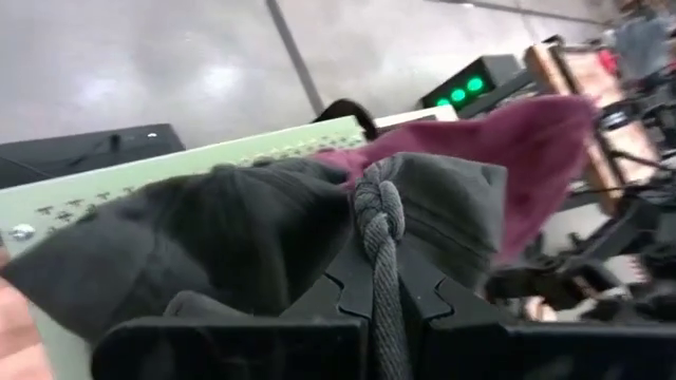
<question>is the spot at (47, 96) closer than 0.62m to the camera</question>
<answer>No</answer>
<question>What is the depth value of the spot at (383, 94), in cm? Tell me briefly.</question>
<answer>Along the camera's viewing axis, the spot at (383, 94) is 203.3cm out.</answer>
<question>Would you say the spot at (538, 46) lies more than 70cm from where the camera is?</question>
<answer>Yes</answer>
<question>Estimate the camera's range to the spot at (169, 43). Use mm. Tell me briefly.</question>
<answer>The spot at (169, 43) lies at roughly 1380mm from the camera.</answer>
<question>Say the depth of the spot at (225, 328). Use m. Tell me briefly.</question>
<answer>From where the picture was taken, the spot at (225, 328) is about 0.034m away.</answer>
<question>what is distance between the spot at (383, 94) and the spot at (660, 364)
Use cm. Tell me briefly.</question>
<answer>The vector from the spot at (383, 94) to the spot at (660, 364) has a length of 210.0cm.</answer>
